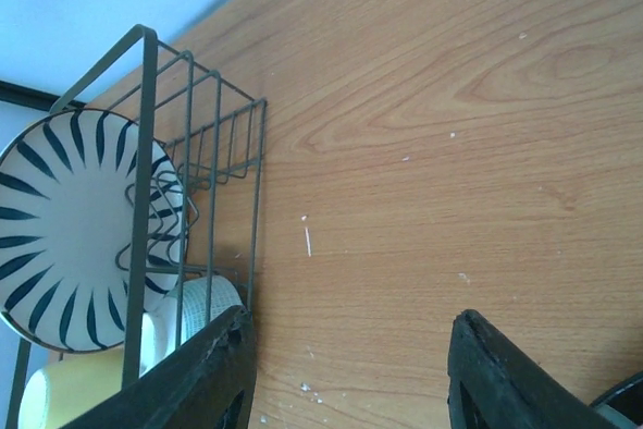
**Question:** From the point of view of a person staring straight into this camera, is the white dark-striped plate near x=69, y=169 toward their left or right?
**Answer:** right

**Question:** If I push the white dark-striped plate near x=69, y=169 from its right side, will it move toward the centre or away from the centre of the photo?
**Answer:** away from the centre

